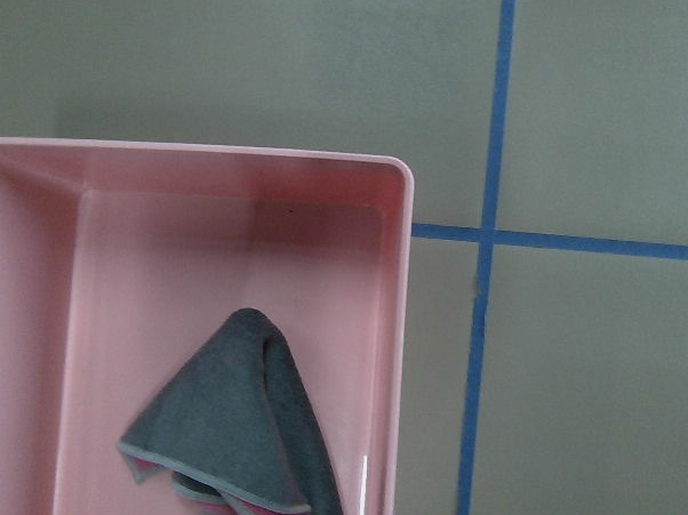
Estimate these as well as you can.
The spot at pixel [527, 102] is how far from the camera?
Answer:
Estimated at 38.7 centimeters.
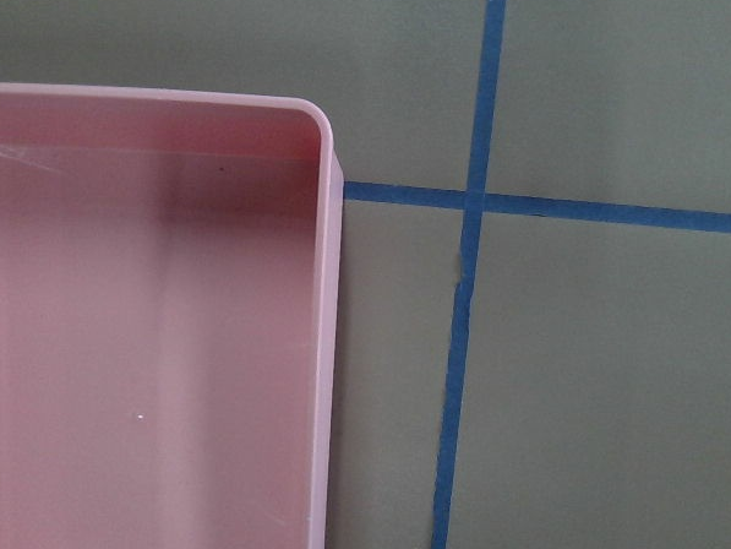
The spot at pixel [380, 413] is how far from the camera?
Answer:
Estimated at 32.6 centimeters.
